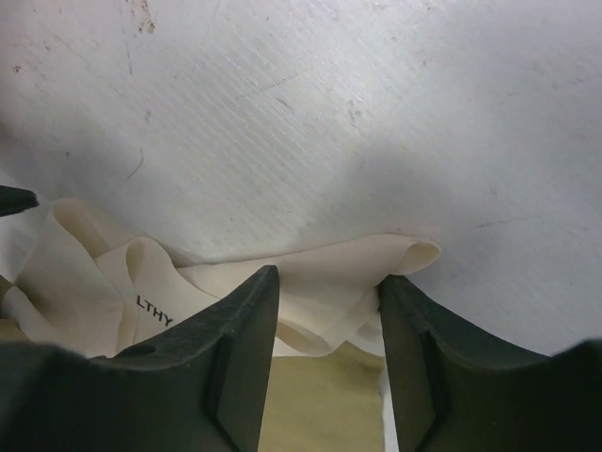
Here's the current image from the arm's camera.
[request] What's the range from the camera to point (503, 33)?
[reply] About 10.2 centimetres.
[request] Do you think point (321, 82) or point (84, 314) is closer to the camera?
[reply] I'd say point (321, 82).
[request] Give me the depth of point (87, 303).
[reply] Its depth is about 21.3 centimetres.
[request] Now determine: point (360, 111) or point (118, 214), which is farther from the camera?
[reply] That's point (118, 214).
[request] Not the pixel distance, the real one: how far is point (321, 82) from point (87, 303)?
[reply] Best guess: 16.4 centimetres.
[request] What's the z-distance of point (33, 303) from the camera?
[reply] It's about 22.2 centimetres away.
